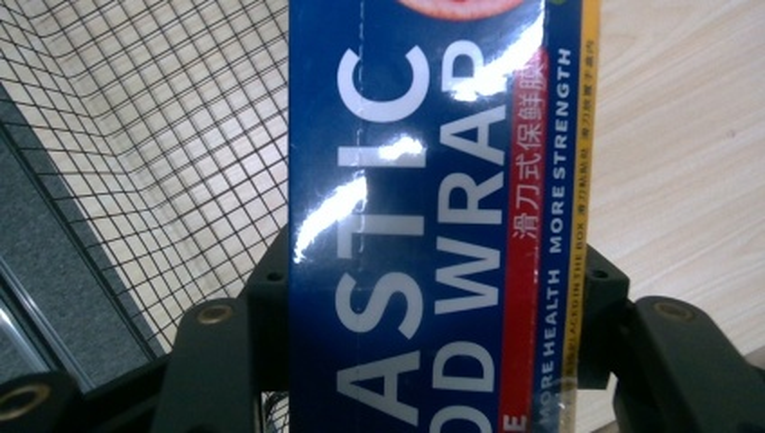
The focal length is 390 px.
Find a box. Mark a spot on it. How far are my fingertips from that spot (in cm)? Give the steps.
Where the fingertips would meet: at (416, 242), depth ≈ 11.4 cm
Box: at (442, 85), depth ≈ 6.3 cm
Forward = object depth − fingertip depth = 6.3 − 11.4 = -5.1 cm
Right of the fingertips ≈ 0.0 cm
Down from the fingertips ≈ -2.8 cm
Distance = √(forward² + right² + down²) = √((-5.1)² + 0.0² + (-2.8)²) = 5.8 cm
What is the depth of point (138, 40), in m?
0.236
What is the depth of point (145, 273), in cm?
25.0
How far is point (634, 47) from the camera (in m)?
0.252
